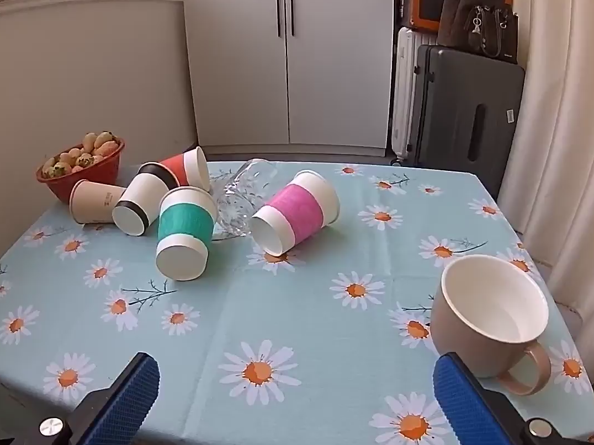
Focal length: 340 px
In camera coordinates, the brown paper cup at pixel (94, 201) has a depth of 43 centimetres.
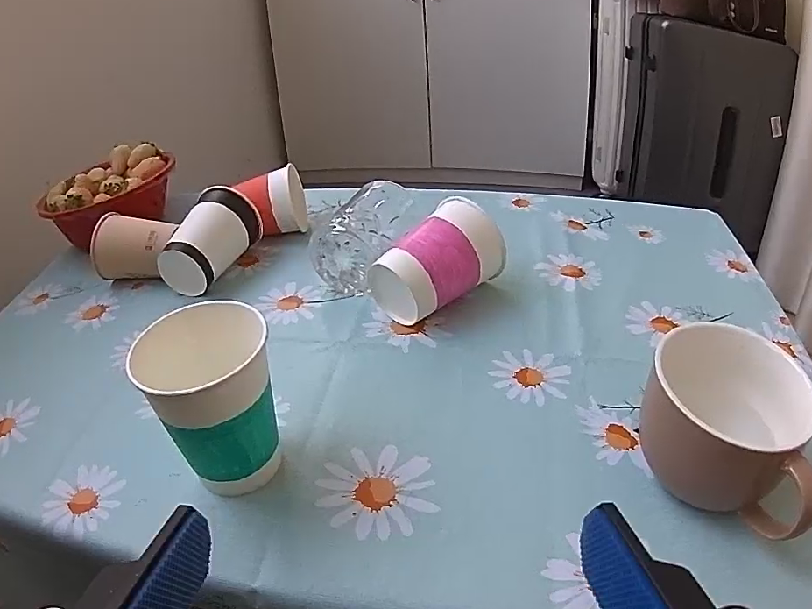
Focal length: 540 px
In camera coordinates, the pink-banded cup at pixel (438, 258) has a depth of 39 centimetres.
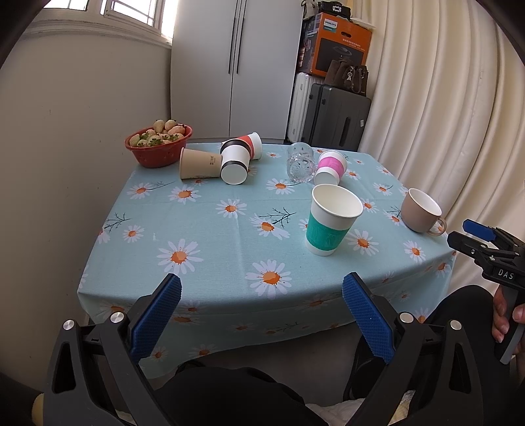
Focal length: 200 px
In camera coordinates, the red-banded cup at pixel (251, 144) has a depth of 48 centimetres.
